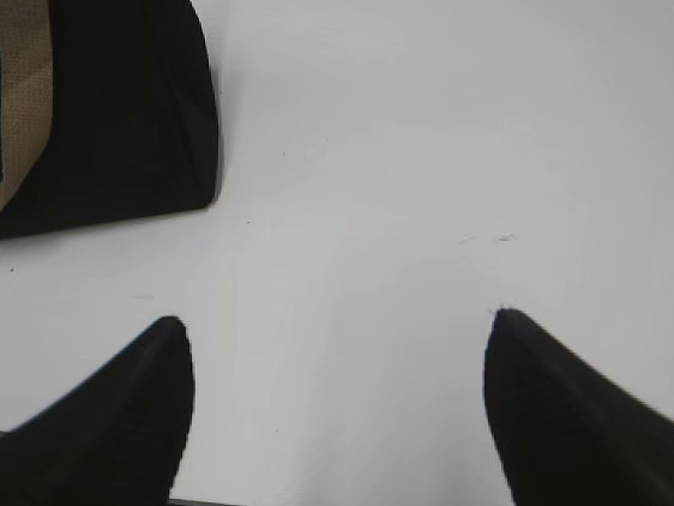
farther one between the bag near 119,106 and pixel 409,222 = pixel 409,222
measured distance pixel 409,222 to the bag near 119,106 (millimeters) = 192
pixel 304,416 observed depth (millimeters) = 327
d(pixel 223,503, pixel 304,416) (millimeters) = 58
